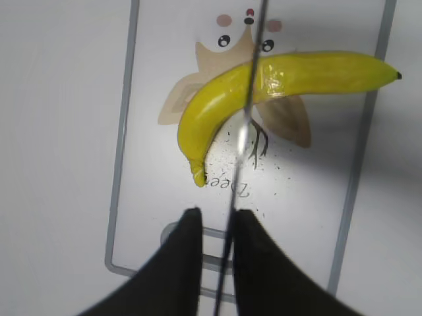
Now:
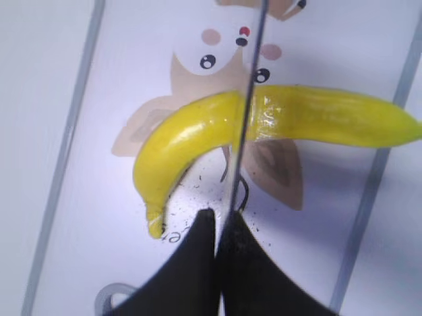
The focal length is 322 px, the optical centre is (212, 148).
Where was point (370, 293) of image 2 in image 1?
[372, 205]
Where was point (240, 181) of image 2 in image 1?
[260, 132]
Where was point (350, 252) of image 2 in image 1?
[353, 176]
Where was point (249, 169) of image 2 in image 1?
[266, 122]
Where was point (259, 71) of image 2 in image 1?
[265, 42]
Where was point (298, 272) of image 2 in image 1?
[313, 196]
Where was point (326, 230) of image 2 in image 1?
[331, 161]
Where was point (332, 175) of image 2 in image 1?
[332, 118]
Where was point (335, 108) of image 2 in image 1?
[325, 65]
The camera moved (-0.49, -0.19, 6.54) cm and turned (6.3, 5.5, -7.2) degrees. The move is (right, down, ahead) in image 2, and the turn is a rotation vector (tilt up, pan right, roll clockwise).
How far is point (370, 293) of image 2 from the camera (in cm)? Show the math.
In image 1: (372, 205)
Lens distortion: small
Without the rotation = (372, 205) rotated by (-6.3, -5.5, 7.2) degrees = (329, 257)
Parallax in x = 329 - 370 = -41 px
Pixels from centre = 329 - 212 = 117 px
Depth = (focal length · move right - pixels from centre · move ahead) / parallax = (322 · (-0.49) - 117 · 6.54) / (-41) = (-157.78 - 765.18) / (-41) = -922.96 / (-41) = 22.5 cm
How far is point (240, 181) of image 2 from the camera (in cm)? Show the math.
In image 1: (260, 132)
Lens distortion: small
Without the rotation = (260, 132) rotated by (-6.3, -5.5, 7.2) degrees = (228, 172)
Parallax in x = 228 - 240 = -12 px
Pixels from centre = 228 - 212 = 16 px
Depth = (focal length · move right - pixels from centre · move ahead) / parallax = (322 · (-0.49) - 16 · 6.54) / (-12) = (-157.78 - 104.64) / (-12) = -262.42 / (-12) = 21.9 cm
